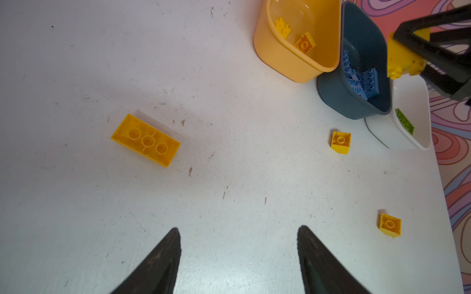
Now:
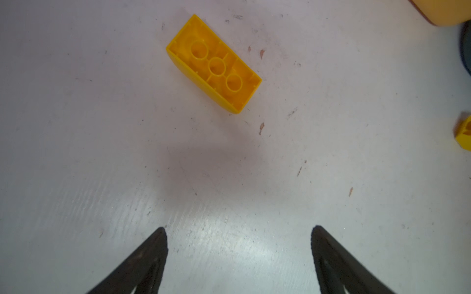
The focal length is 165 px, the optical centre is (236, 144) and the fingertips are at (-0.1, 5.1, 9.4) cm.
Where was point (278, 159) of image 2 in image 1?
[206, 190]
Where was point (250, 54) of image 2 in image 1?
[174, 124]
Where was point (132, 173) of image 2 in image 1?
[91, 226]
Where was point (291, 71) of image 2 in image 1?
[206, 129]
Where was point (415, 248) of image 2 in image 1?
[324, 230]
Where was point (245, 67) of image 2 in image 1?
[167, 137]
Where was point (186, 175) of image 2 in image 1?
[135, 218]
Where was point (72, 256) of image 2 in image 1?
out of view
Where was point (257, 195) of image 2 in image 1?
[194, 220]
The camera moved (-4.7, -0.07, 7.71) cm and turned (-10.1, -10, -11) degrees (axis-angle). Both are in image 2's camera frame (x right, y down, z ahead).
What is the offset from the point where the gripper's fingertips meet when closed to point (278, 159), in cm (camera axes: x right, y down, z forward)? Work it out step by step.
Match in image 1: (206, 190)
Lens distortion: small
With the camera's turn undone = (206, 190) rotated by (10.1, 10, 11) degrees = (230, 156)
Shift in x = 230 - 278 = -48 px
Pixels from centre = 230 - 236 = -6 px
Depth = (focal length * move right - pixels from centre * move ahead) / shift = (165 * (-4.7) - (-6) * 7.71) / (-48) = (-775.5 - (-46.26)) / (-48) = -729.24 / (-48) = 15.2 cm
Right of the camera = (x - centre x) * depth / focal length = (278 - 236) * 15.2 / 165 = 3.9 cm
Down from the camera = (y - centre y) * depth / focal length = (159 - 144) * 15.2 / 165 = 1.4 cm
From the fingertips = (right, down, depth) - fingertips = (3.9, 1.4, 15.2) - (-0.1, 5.1, 9.4) = (4.0, -3.7, 5.8) cm
Between the fingers? no
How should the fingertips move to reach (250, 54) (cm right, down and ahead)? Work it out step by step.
Match in image 1: (174, 124)
Lens distortion: small
With the camera's turn undone = (174, 124) rotated by (10.1, 10, 11) degrees = (211, 86)
Shift in x = 211 - 250 = -39 px
Pixels from centre = 211 - 236 = -25 px
Depth = (focal length * move right - pixels from centre * move ahead) / shift = (165 * (-4.7) - (-25) * 7.71) / (-39) = (-775.5 - (-192.75)) / (-39) = -582.75 / (-39) = 14.9 cm
Right of the camera: about 1.2 cm
Down from the camera: about -7.7 cm
From the fingertips = (right, down, depth) - fingertips = (1.2, -7.7, 14.9) - (-0.1, 5.1, 9.4) = (1.3, -12.8, 5.5) cm
Between the fingers? no
